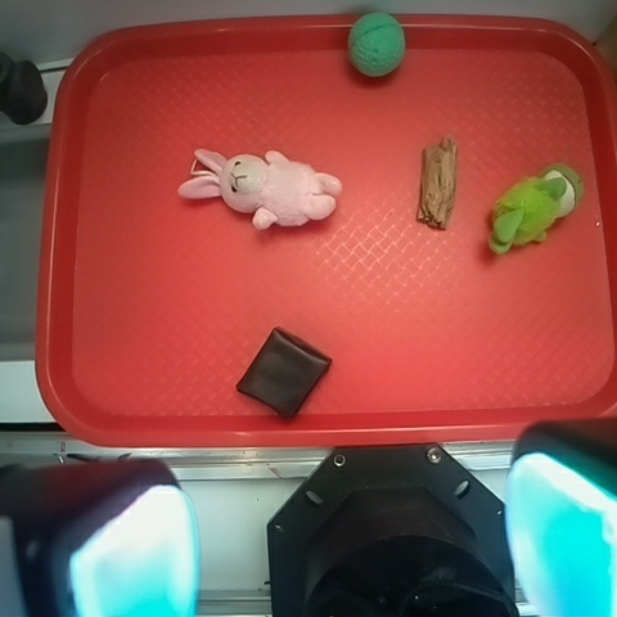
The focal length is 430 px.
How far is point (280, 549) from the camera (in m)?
0.26
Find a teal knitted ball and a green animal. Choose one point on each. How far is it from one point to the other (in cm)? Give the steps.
Teal knitted ball: pixel (377, 43), depth ≈ 28.5 cm
Green animal: pixel (532, 208), depth ≈ 26.7 cm
Gap across the image ≈ 15.5 cm
Depth gap = 28.5 - 26.7 = 1.8 cm
Total distance = √(gap across the image² + depth gap²) = √(15.5² + 1.8²) = 15.6 cm
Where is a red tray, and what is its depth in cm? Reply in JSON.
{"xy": [350, 387], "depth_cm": 28.9}
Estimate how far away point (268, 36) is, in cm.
30.4
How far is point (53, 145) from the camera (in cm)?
29.2
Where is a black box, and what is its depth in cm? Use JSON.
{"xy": [283, 372], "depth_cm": 26.7}
